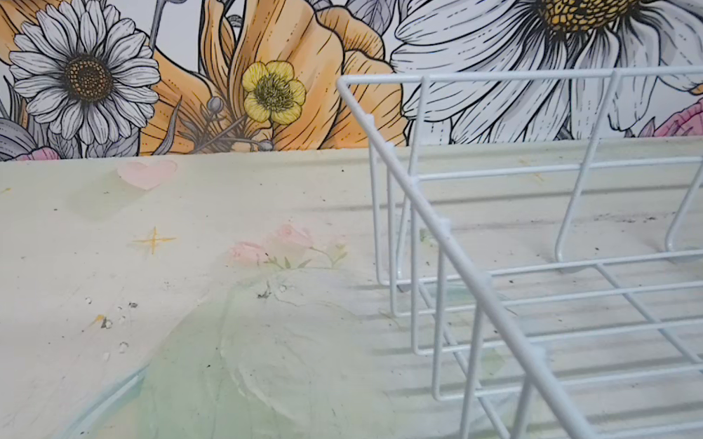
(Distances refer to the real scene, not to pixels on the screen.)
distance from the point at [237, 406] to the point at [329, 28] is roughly 318 mm
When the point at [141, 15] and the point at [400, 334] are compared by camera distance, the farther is the point at [141, 15].
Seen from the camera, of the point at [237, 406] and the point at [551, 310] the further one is the point at [551, 310].
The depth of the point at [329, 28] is 429 mm.
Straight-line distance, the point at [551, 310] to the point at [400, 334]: 97 mm.
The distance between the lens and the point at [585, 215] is 413 mm.
